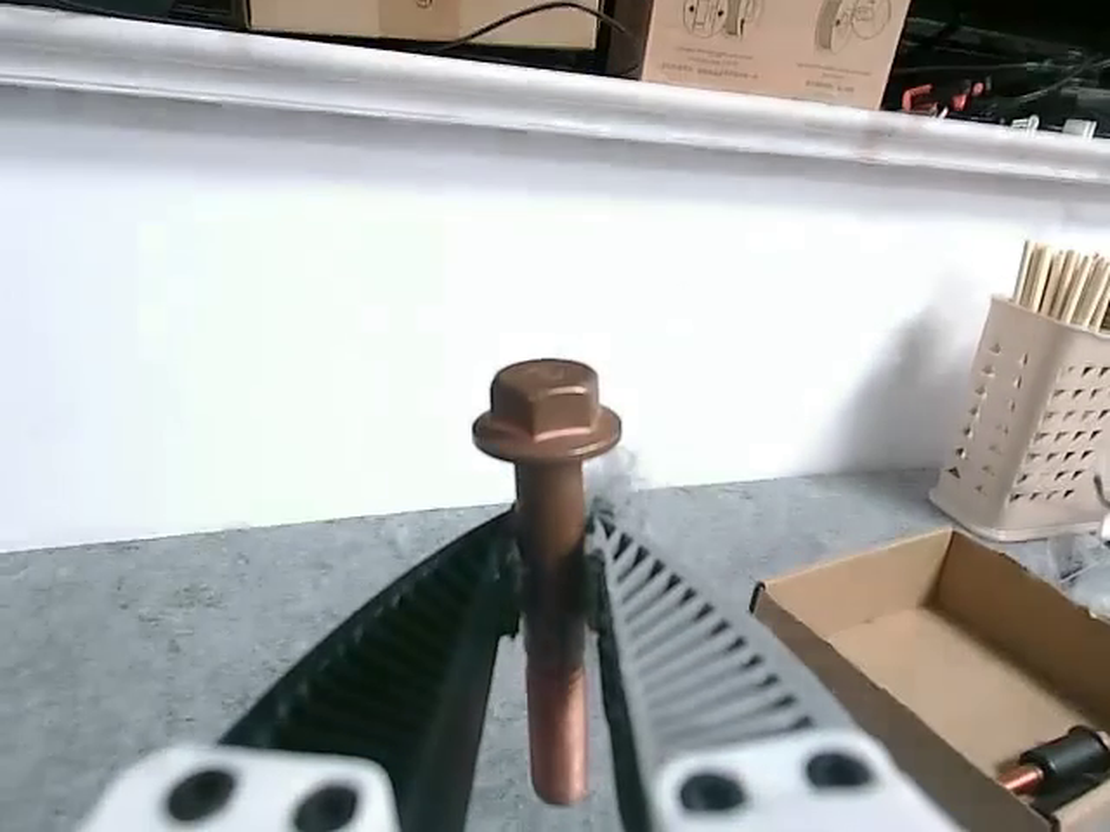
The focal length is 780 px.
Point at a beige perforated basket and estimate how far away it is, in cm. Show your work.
Position in the image: (1027, 446)
Endpoints: (1006, 539), (1073, 326)
Apparent size = √((1073 − 1006)² + (539 − 326)²) = 223 px
True size ≈ 18.1 cm
Distance from the camera = focal length × true size / apparent size = 780 × 18.1 / 223 = 63.3 cm
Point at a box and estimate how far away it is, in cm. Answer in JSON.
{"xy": [819, 51], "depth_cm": 55.0}
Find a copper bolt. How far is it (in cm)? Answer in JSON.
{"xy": [545, 425], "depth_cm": 11.9}
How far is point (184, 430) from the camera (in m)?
0.506
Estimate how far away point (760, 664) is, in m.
0.092
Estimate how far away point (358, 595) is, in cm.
47.6
